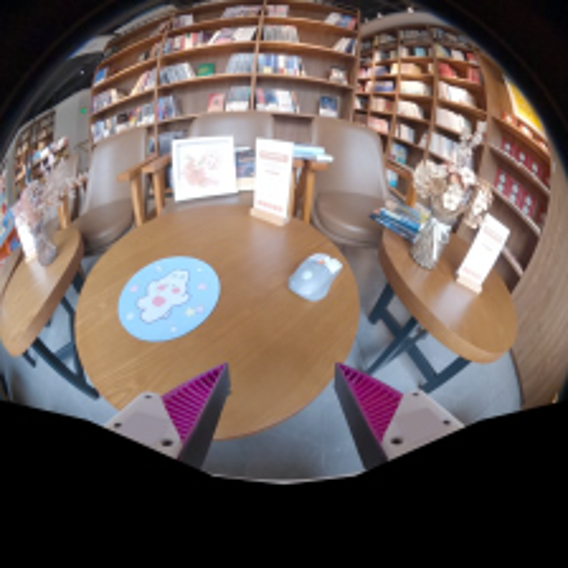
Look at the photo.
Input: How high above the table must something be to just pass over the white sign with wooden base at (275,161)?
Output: roughly 20.1 centimetres
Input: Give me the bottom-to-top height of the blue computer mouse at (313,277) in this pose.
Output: roughly 4.2 centimetres
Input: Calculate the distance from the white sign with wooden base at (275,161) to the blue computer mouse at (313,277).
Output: roughly 30.2 centimetres
